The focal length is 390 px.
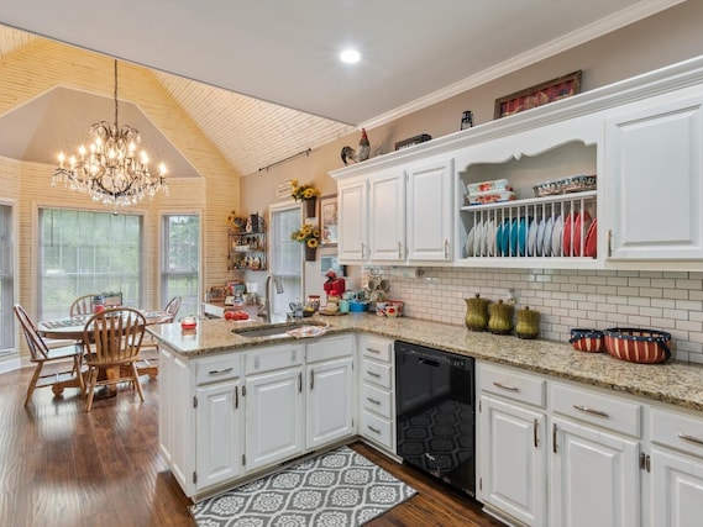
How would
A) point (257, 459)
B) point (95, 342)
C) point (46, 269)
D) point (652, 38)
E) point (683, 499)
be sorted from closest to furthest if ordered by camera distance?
point (683, 499)
point (652, 38)
point (257, 459)
point (95, 342)
point (46, 269)

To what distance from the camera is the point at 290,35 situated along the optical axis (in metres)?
2.39

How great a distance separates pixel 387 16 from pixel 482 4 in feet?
1.71

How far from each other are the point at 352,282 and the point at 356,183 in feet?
3.54

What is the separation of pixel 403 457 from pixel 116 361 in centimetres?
312

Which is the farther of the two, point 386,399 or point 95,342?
point 95,342

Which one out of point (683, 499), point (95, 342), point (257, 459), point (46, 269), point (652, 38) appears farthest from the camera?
point (46, 269)

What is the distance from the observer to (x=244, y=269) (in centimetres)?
636

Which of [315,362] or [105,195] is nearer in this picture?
[315,362]

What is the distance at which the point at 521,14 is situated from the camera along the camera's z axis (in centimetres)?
215

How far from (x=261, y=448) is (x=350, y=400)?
76 cm

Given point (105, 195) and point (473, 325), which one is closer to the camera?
point (473, 325)

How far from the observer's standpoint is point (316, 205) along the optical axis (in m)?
4.66

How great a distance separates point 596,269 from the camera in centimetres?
217

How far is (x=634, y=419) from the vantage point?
1586 mm

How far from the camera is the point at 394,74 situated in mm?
2893

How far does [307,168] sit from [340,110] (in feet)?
4.60

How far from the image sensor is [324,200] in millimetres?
4527

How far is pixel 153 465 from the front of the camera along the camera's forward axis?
2833 mm

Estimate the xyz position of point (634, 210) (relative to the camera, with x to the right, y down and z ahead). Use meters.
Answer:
(1.39, -0.26, 1.86)

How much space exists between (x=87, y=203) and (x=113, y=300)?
170 cm

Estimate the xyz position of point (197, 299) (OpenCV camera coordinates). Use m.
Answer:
(-2.55, 0.59, 6.47)

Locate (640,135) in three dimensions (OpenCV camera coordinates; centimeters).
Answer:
(140, -62, 183)
